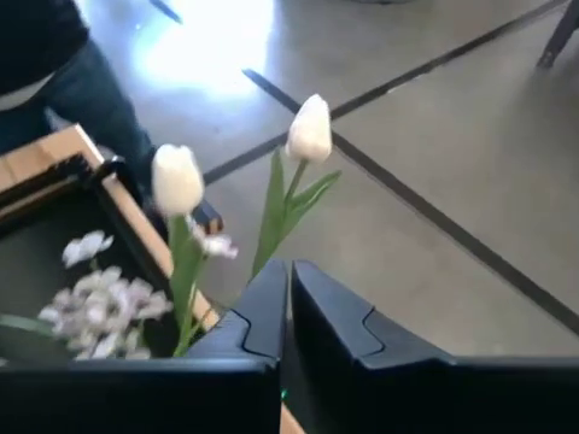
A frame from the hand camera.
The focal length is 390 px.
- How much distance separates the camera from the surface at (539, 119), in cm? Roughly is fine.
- 211 cm.
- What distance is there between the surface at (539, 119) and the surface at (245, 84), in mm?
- 1575 mm.
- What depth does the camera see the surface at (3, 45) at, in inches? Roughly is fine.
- 27 in.
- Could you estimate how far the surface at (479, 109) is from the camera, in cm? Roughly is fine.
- 216 cm.
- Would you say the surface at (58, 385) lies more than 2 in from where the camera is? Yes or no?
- No.
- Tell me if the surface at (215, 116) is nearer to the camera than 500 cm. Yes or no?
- Yes.
